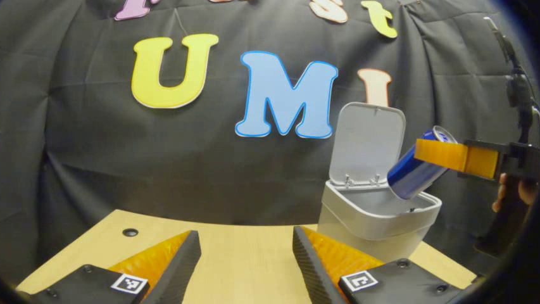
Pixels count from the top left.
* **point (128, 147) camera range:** 0.601 m
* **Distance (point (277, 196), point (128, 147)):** 0.583 m
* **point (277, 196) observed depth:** 0.728 m
